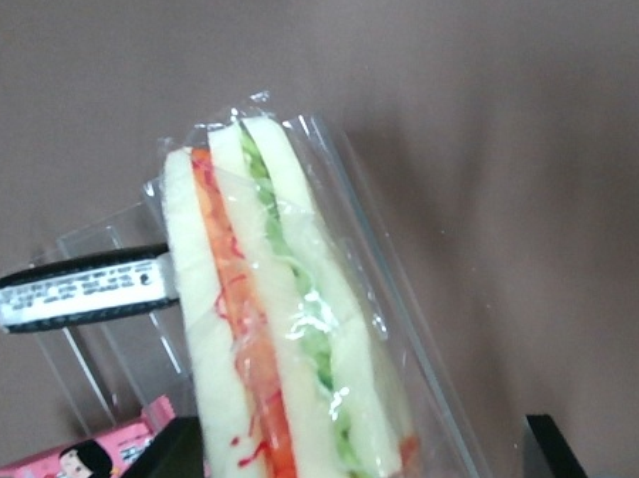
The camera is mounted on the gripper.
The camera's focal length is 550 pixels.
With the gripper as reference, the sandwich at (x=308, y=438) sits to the left.
